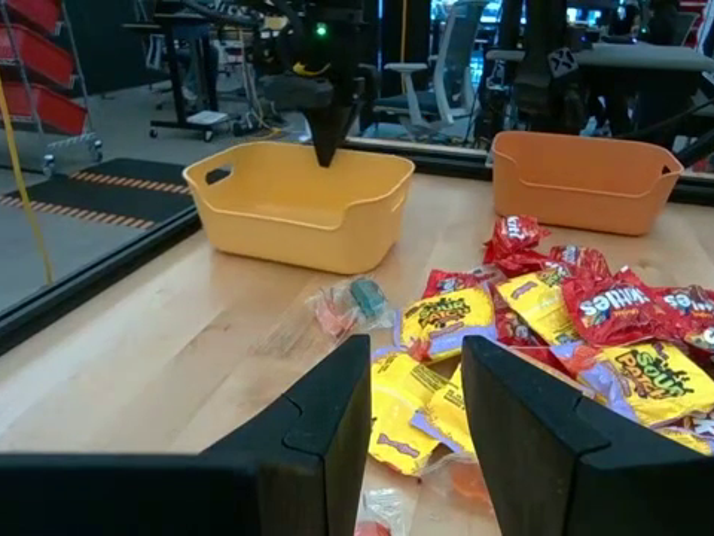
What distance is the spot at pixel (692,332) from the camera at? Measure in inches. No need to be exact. About 12 in.
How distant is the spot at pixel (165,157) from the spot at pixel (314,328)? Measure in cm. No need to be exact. I'd say 395 cm.
